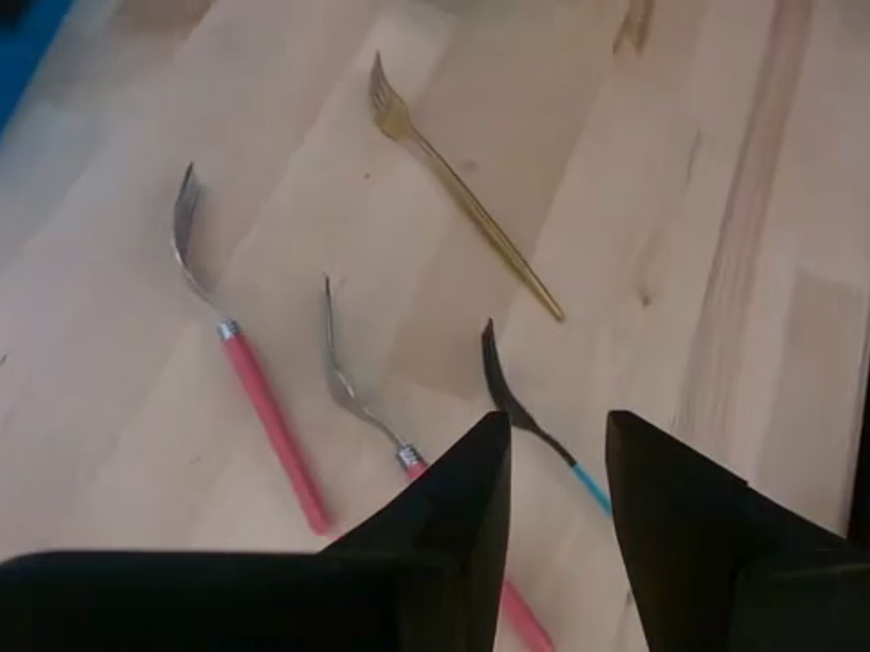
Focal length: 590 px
[request] To line up the gripper with the red-handled fork at pixel x=252, y=370, which way, left or right, should the gripper be moved in the camera's view?
[reply] Left.
[request] If the image were flipped so that up becomes down, which side of the blue-handled fork at pixel x=541, y=435 would the red-handled fork at pixel x=252, y=370 be on, right or left?
[reply] Left.
[request] With y growing downward, would a filter keeping objects whose y is greater than the y of the gold fork at pixel x=459, y=182 keep the blue-handled fork at pixel x=541, y=435?
[reply] Yes.
